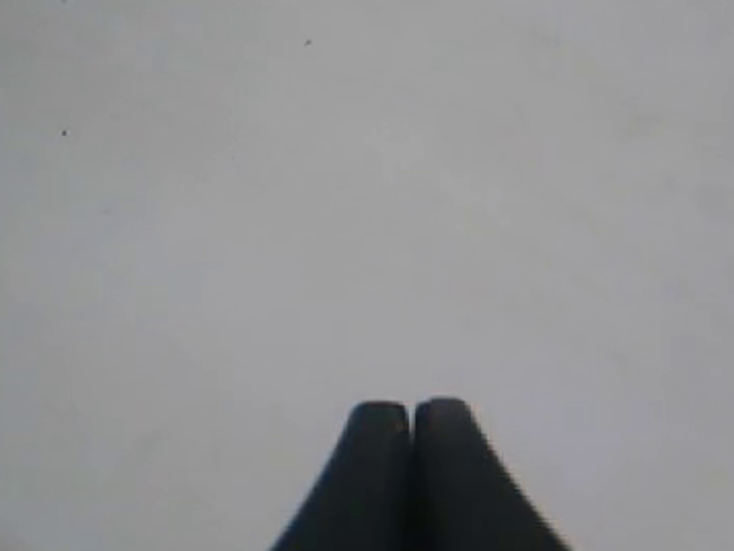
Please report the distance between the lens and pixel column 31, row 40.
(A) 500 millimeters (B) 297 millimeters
(B)
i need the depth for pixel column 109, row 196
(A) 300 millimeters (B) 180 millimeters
(A)
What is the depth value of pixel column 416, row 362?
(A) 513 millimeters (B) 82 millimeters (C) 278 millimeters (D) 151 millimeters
(C)
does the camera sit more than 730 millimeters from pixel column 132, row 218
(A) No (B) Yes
(A)
